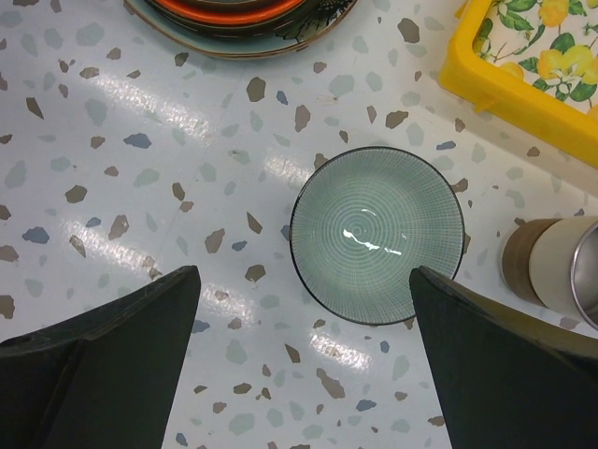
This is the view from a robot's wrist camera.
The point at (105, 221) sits 27.4 cm from the camera.
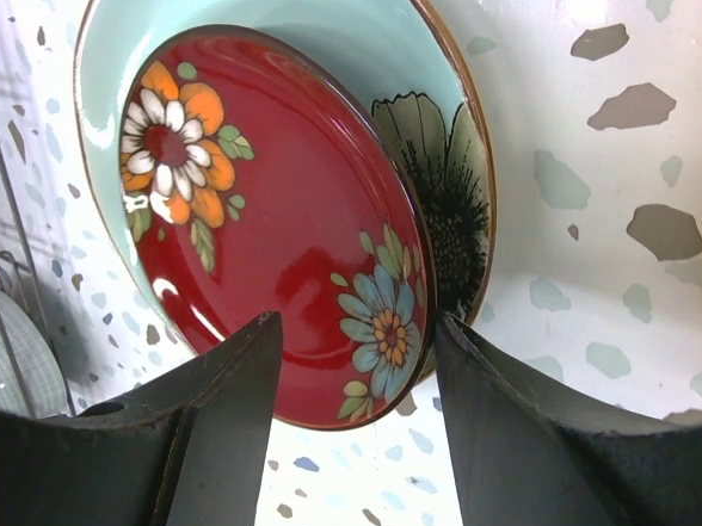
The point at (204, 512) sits 7.7 cm from the camera.
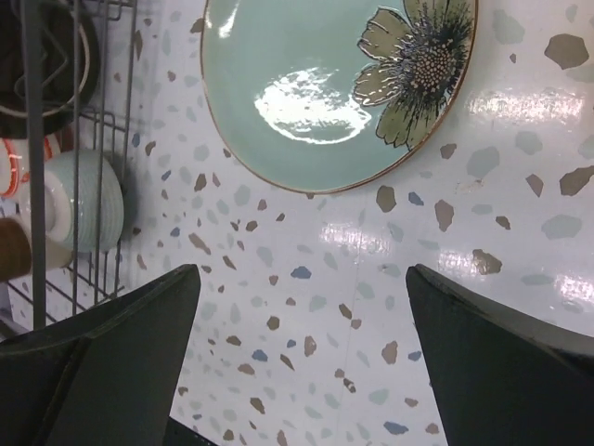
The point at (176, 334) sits 12.4 cm from the camera.
